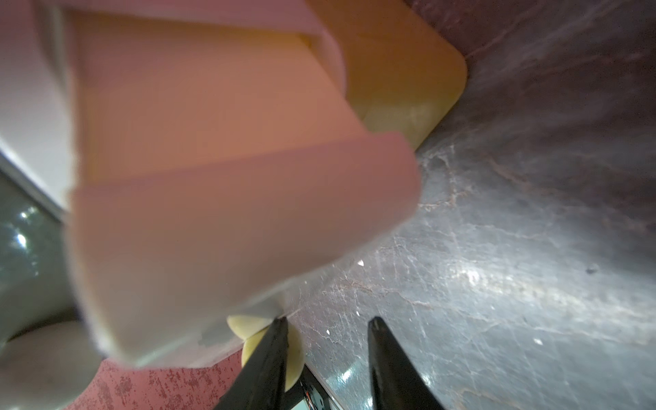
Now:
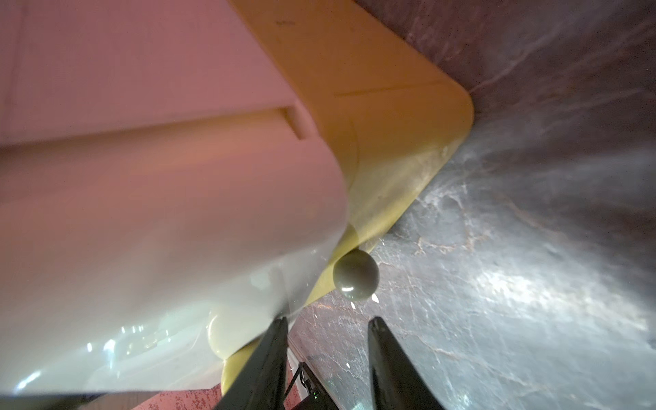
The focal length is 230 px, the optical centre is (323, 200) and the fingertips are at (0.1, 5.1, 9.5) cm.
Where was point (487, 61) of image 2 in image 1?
[482, 29]
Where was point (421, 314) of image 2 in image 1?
[403, 271]
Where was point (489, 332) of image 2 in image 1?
[462, 278]
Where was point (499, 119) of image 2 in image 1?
[487, 83]
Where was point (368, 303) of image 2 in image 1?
[353, 267]
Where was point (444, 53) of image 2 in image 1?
[445, 22]
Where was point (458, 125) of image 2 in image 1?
[453, 85]
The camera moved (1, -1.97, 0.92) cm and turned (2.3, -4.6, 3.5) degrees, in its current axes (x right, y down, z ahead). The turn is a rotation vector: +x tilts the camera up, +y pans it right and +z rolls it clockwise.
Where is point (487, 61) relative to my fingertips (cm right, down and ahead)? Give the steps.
Same point in image 1: (482, 29)
Lens distortion: small, but non-square pixels can throw off triangulation
Depth by eye: about 8.6 cm
Right of the camera: about 6.2 cm
Down from the camera: about -4.9 cm
From the fingertips = (right, down, depth) - fingertips = (6.2, -4.9, 8.6) - (0.1, 5.1, 9.5) = (6.1, -10.0, -0.9) cm
Between the fingers? no
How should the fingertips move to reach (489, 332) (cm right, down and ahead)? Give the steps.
Same point in image 1: (462, 278)
Lens distortion: small
Without the rotation = (462, 278) rotated by (-2.3, 4.6, -3.5) degrees = (496, 283)
Parallax in y = 283 - 332 = -49 px
Pixels from centre = 283 - 200 = 83 px
Depth = (focal length * move down - pixels from centre * move ahead) / parallax = (230 * (-1.97) - 83 * 0.92) / (-49) = (-453.1 - 76.36) / (-49) = -529.46 / (-49) = 10.8 cm
Right of the camera: about 7.8 cm
Down from the camera: about 5.8 cm
From the fingertips = (right, down, depth) - fingertips = (7.8, 5.8, 10.8) - (0.1, 5.1, 9.5) = (7.7, 0.7, 1.3) cm
Between the fingers? no
